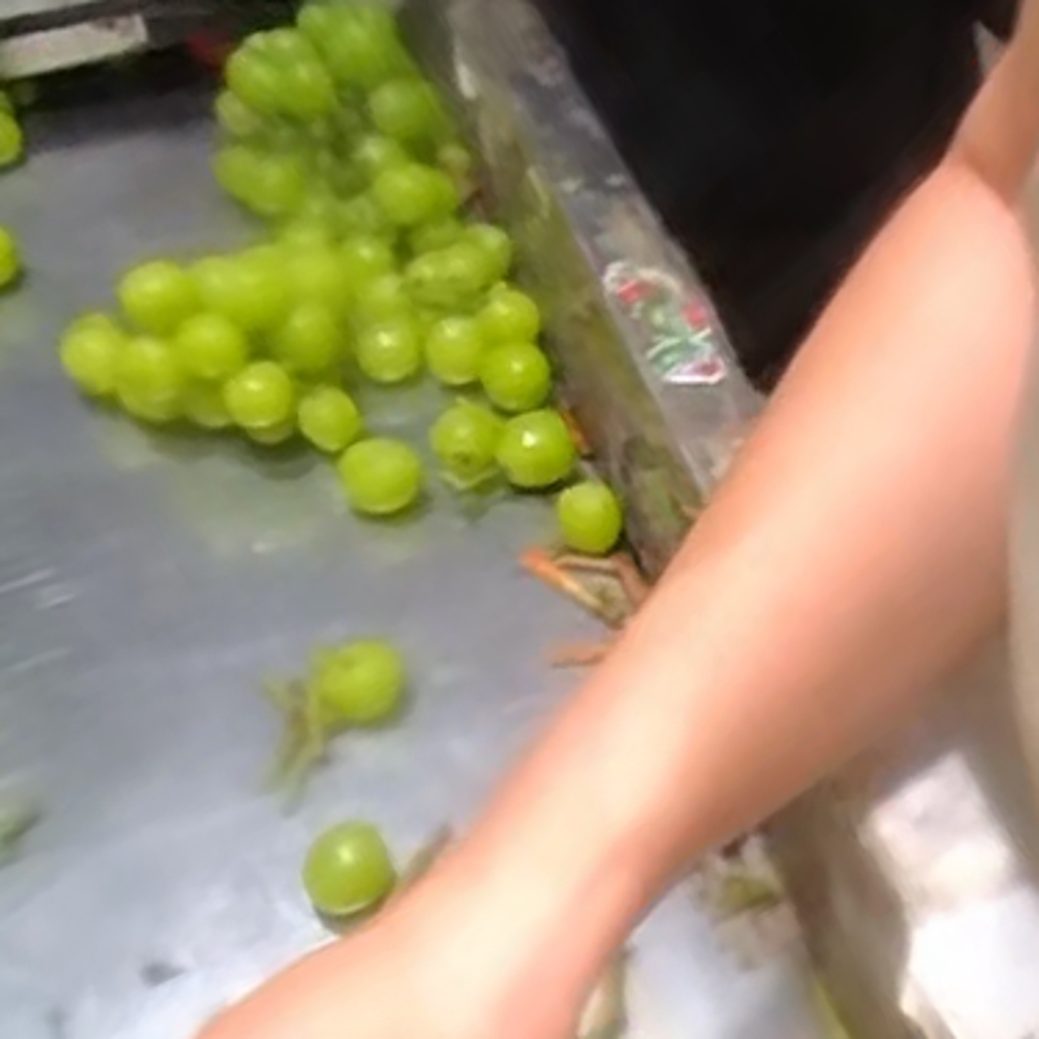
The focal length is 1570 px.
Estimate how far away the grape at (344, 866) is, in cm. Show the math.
Opposite edges: (349, 821), (349, 924)
Actual size: about 3.1 cm
Size in the image = 924 - 821 = 103 px
Distance from the camera = focal length * actual size / size in the image = 1570 * 3.1 / 103 = 47.3 cm
